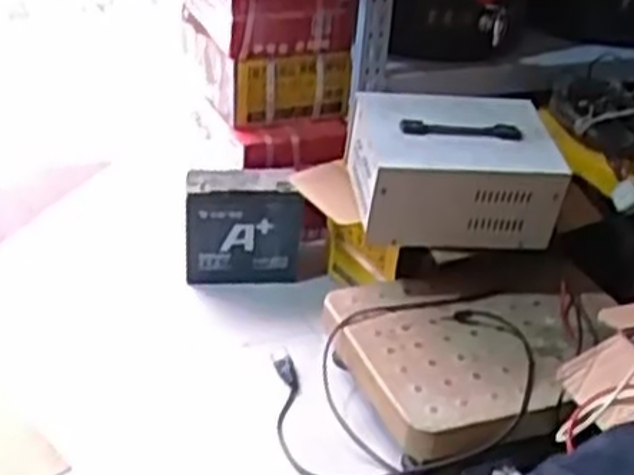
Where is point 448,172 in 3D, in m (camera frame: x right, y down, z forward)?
(0.170, -0.084, 1.267)

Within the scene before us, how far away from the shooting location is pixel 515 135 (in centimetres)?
133.3

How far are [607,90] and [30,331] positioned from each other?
968mm

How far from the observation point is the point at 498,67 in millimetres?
1598

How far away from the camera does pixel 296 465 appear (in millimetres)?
1214

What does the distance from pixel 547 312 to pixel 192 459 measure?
1.706ft

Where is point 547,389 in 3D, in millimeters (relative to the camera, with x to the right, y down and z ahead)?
(281, 185, 1204)

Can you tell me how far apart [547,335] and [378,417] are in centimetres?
25.5

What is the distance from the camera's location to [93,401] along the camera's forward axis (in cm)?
128.9

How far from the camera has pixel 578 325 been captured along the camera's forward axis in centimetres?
134.4

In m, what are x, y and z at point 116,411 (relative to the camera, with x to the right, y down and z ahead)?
(-0.261, 0.226, 1.275)

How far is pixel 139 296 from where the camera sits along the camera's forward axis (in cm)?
149.9

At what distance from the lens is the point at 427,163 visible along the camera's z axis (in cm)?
126.8

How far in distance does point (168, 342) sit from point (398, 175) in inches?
16.29

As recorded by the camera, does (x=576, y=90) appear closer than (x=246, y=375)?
No

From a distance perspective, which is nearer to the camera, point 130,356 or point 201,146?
point 130,356

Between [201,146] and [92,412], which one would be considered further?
[201,146]

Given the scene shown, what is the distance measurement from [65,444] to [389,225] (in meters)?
0.498

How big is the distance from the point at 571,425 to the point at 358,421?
1.002 ft

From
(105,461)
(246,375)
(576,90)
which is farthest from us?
(576,90)

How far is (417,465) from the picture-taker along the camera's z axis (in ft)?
3.837

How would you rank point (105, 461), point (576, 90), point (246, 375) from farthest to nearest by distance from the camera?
point (576, 90) → point (246, 375) → point (105, 461)

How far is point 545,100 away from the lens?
5.309 ft
